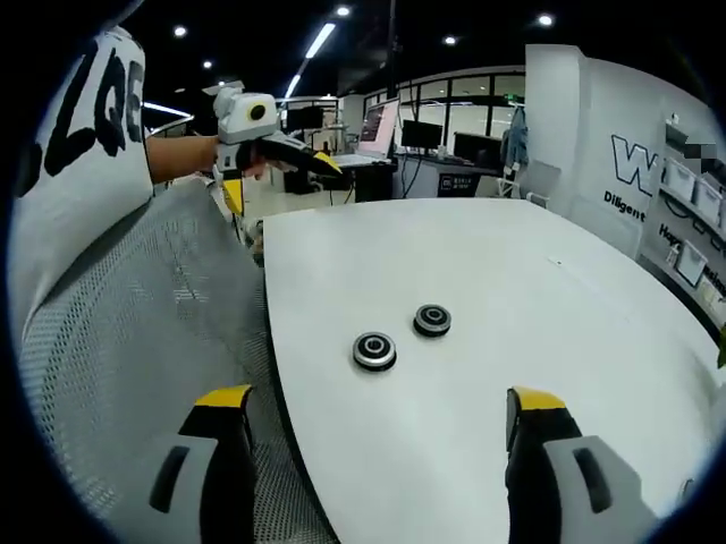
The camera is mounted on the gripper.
For the spot at pixel column 538, row 340 and the spot at pixel column 515, row 170, which is farther from the camera?

Probably the spot at pixel column 515, row 170.

Determine the distance from the spot at pixel column 433, row 308 to the spot at pixel column 307, row 185.

Roughly 3221 mm in a straight line.

Which is nearer to us in this shot, the spot at pixel column 307, row 185 or the spot at pixel column 573, row 346?

Going with the spot at pixel column 573, row 346.

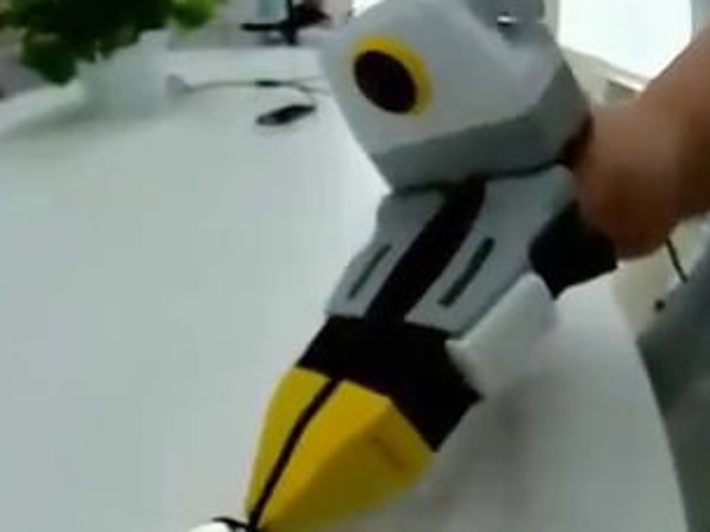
For the spot at pixel column 108, row 397 and the spot at pixel column 321, row 150, which is farther from the camera?

Probably the spot at pixel column 321, row 150.

Determine the distance from the spot at pixel column 517, row 337 to the spot at pixel column 108, row 397.

Roughly 160 mm in a straight line.

Which is nearer to us in this shot, the spot at pixel column 493, row 185 or the spot at pixel column 127, row 232?

Going with the spot at pixel column 493, row 185.

